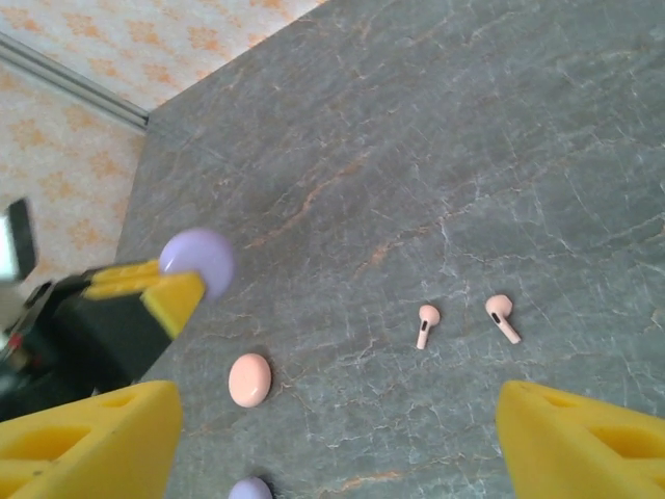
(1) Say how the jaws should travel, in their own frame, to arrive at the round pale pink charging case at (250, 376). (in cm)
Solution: Left: 8.1 centimeters, down: 20.3 centimeters and forward: 21.9 centimeters.
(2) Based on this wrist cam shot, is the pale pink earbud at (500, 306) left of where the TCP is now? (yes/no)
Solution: No.
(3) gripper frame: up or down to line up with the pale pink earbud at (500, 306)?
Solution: Down.
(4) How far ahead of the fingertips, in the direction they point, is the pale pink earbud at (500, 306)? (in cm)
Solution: 15.3 centimeters.
